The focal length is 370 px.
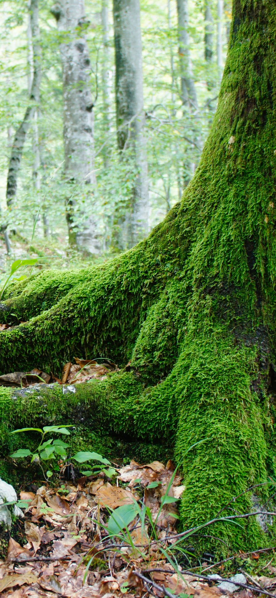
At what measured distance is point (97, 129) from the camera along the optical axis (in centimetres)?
1267

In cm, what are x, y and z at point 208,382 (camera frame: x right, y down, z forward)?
(42, 49, 218)

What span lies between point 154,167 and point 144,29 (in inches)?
183

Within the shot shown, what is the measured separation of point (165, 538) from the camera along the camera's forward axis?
5.74ft

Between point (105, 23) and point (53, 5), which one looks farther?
point (105, 23)

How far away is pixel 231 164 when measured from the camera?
2.39m

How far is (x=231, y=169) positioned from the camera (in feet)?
7.85

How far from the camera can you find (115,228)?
776 centimetres

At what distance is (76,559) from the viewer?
1.76m

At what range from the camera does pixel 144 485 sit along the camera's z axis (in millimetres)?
2143

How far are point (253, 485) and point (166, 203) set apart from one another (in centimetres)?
1870

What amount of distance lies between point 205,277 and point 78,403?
1173mm

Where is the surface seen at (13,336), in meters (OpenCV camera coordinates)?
(-1.01, 0.30, 2.95)

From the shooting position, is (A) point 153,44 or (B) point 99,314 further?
(A) point 153,44

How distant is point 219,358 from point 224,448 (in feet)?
1.67

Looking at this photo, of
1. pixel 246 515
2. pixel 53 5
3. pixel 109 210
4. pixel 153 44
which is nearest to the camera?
pixel 246 515

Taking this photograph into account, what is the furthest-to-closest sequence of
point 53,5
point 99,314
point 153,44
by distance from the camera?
point 153,44
point 53,5
point 99,314

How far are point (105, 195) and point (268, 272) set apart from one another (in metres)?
5.05

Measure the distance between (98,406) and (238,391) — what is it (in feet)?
3.00

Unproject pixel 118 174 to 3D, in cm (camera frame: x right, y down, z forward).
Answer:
(-36, -230, 679)

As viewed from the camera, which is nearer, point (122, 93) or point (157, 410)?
point (157, 410)

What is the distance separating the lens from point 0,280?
3.81 m

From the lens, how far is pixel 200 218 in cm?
257
